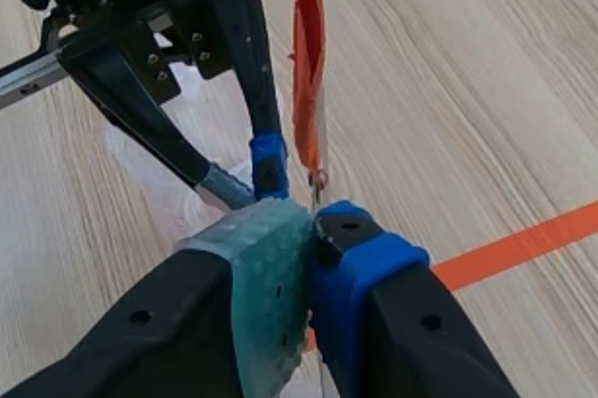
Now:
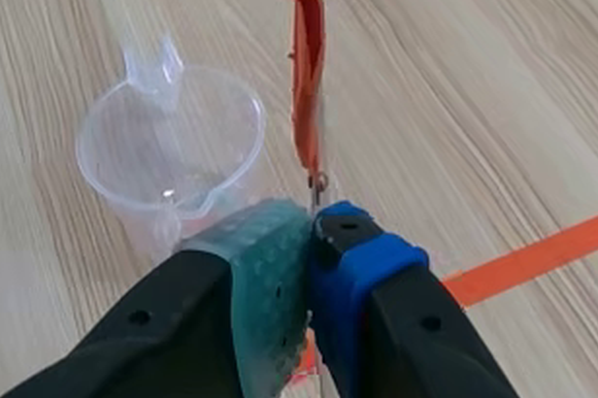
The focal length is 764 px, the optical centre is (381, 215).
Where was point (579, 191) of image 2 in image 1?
[578, 178]
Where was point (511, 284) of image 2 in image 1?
[511, 264]
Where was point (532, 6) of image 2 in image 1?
[538, 4]
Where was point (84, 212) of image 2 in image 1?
[110, 191]
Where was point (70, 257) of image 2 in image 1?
[97, 232]
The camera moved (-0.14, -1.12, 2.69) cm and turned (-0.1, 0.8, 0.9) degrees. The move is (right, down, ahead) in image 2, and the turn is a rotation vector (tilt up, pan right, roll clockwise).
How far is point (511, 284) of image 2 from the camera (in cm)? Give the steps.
In image 1: (511, 264)
Lens distortion: small
Without the rotation = (511, 264) rotated by (0.1, -0.8, -0.9) degrees = (501, 261)
Shift in y = 261 - 284 = -23 px
Pixels from centre = 261 - 215 = 46 px
Depth = (focal length · move down - pixels from centre · move ahead) / shift = (764 · (-1.12) - 46 · 2.69) / (-23) = (-855.68 - 123.74) / (-23) = -979.42 / (-23) = 42.6 cm
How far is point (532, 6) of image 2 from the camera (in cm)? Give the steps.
In image 1: (538, 4)
Lens distortion: small
Without the rotation = (538, 4) rotated by (0.1, -0.8, -0.9) degrees = (524, 1)
Shift in x = 524 - 532 = -8 px, too small to triangulate
Depth ≈ 55.0 cm
